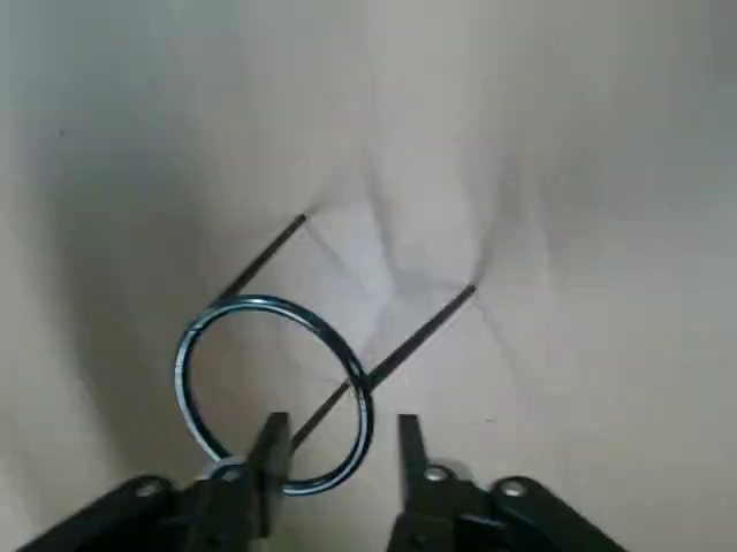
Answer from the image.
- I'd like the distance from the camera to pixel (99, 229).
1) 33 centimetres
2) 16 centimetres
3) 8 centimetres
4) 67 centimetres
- 1)
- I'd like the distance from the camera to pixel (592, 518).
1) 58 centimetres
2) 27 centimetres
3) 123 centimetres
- 2)
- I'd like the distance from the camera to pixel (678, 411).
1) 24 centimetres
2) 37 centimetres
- 1)
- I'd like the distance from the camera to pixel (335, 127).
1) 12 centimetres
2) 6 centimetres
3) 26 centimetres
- 3)
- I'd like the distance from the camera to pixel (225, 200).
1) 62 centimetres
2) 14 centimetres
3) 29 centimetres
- 3)
